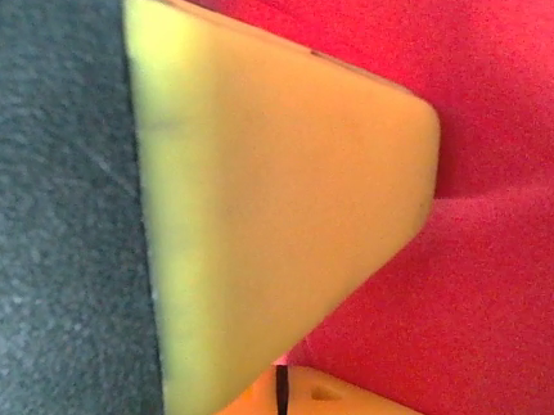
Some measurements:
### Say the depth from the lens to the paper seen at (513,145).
56 mm

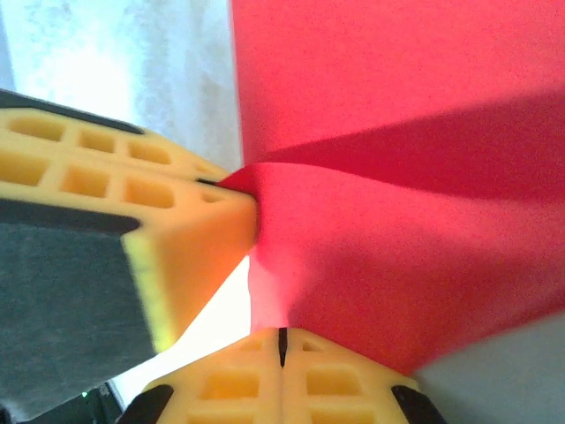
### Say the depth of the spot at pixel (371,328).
72 mm

